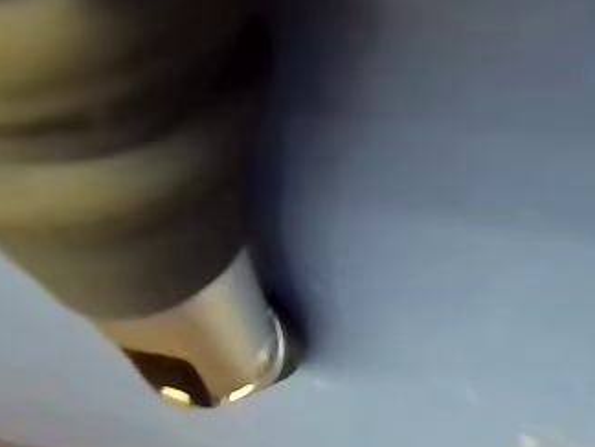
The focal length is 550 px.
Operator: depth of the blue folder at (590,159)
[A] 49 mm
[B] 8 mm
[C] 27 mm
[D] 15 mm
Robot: [A] 49 mm
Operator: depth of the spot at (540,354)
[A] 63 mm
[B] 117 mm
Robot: [A] 63 mm
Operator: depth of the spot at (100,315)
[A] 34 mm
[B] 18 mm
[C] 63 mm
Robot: [C] 63 mm
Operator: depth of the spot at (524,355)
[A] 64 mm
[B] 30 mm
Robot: [A] 64 mm
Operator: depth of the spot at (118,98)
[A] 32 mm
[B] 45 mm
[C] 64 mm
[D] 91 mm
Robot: [B] 45 mm
